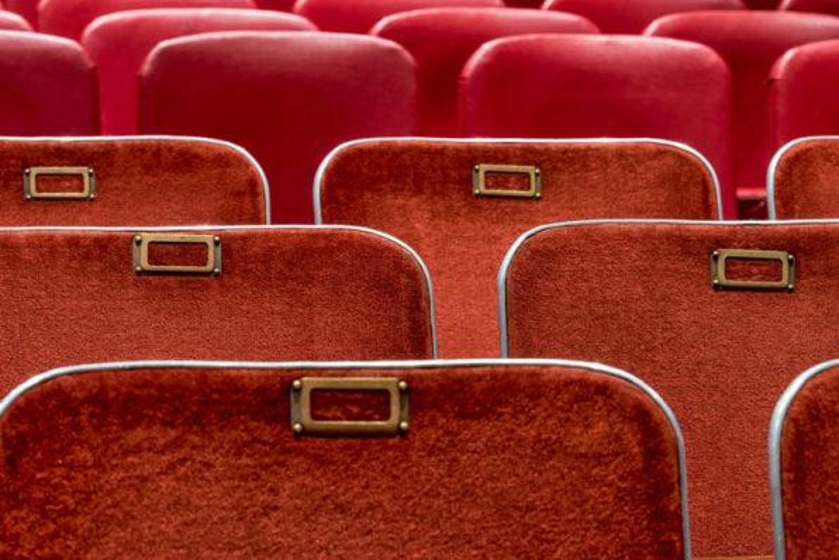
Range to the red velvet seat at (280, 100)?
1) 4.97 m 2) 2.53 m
2)
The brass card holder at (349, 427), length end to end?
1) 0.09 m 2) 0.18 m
1)
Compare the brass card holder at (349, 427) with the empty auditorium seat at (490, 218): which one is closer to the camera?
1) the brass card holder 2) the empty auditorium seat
1)
